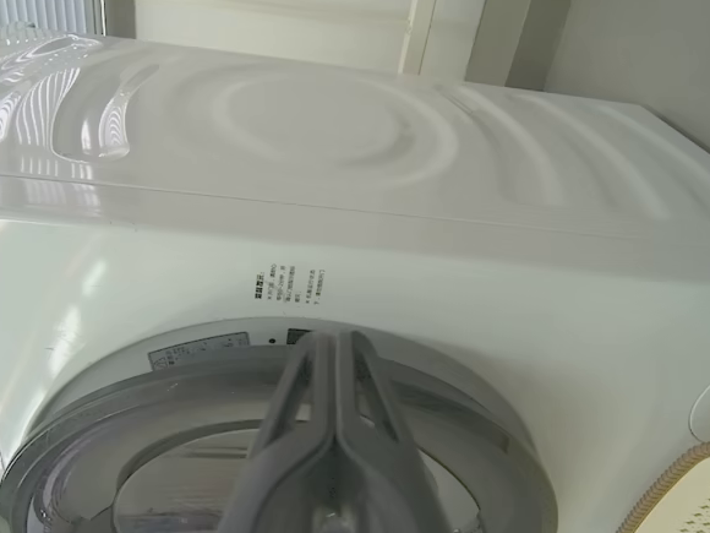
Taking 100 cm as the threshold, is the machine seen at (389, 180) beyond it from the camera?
No
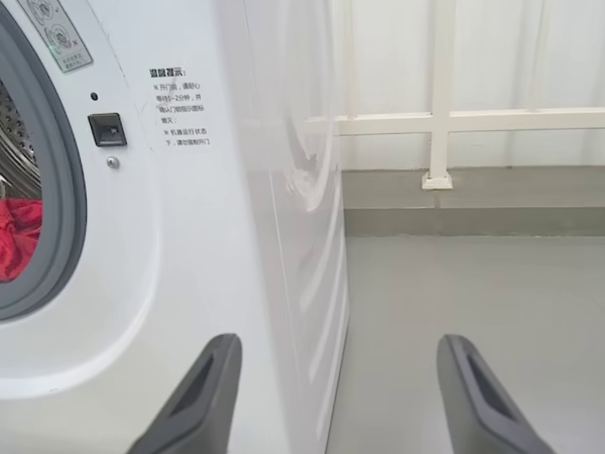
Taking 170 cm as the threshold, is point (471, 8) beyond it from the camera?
No
